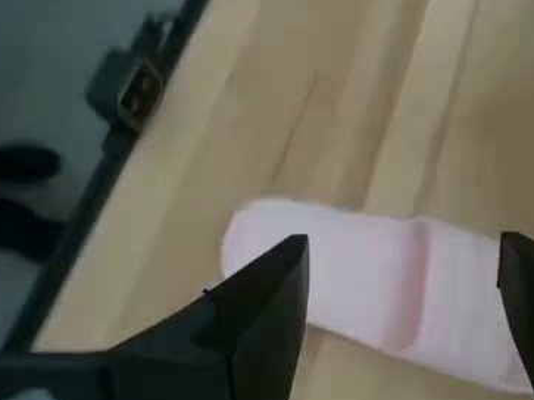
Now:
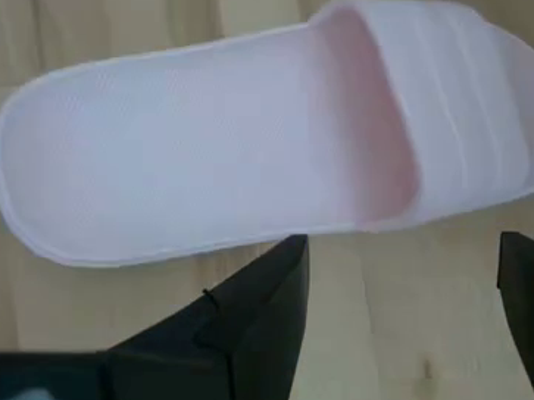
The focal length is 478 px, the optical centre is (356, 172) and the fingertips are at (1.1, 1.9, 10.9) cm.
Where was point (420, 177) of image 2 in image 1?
[420, 330]
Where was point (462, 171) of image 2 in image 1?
[452, 338]
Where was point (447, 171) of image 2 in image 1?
[443, 335]
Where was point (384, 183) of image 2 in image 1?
[405, 327]
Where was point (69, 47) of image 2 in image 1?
[286, 184]
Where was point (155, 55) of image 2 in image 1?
[322, 209]
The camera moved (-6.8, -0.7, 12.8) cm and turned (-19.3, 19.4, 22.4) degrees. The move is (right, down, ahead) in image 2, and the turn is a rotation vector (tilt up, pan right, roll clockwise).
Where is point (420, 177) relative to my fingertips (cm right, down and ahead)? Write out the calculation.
Same point in image 1: (420, 330)
Lens distortion: small
Corrected for the turn = (420, 330) rotated by (19.3, -19.4, -22.4) degrees = (282, 163)
Disparity in x = 282 - 420 = -138 px
Pixels from centre = 282 - 356 = -74 px
Depth = (focal length · move right - pixels from centre · move ahead) / disparity = (478 · (-6.8) - (-74) · 12.8) / (-138) = (-3250.4 - (-947.2)) / (-138) = -2303.2 / (-138) = 16.7 cm
Right of the camera = (x - centre x) · depth / focal length = (420 - 356) · 16.7 / 478 = 2.2 cm
Down from the camera = (y - centre y) · depth / focal length = (177 - 172) · 16.7 / 478 = 0.2 cm
Offset = (right, down, depth) - fingertips = (2.2, 0.2, 16.7) - (1.1, 1.9, 10.9) = (1.1, -1.7, 5.8) cm
Between the fingers? no
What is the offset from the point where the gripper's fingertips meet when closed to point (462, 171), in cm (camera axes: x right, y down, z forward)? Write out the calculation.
Same point in image 1: (452, 338)
Lens distortion: small
Corrected for the turn = (452, 338) rotated by (19.3, -19.4, -22.4) degrees = (312, 157)
Disparity in x = 312 - 462 = -150 px
Pixels from centre = 312 - 356 = -44 px
Depth = (focal length · move right - pixels from centre · move ahead) / disparity = (478 · (-6.8) - (-44) · 12.8) / (-150) = (-3250.4 - (-563.2)) / (-150) = -2687.2 / (-150) = 17.9 cm
Right of the camera = (x - centre x) · depth / focal length = (462 - 356) · 17.9 / 478 = 4.0 cm
Down from the camera = (y - centre y) · depth / focal length = (171 - 172) · 17.9 / 478 = 0.0 cm
Offset = (right, down, depth) - fingertips = (4.0, 0.0, 17.9) - (1.1, 1.9, 10.9) = (2.9, -1.9, 7.0) cm
Between the fingers? no
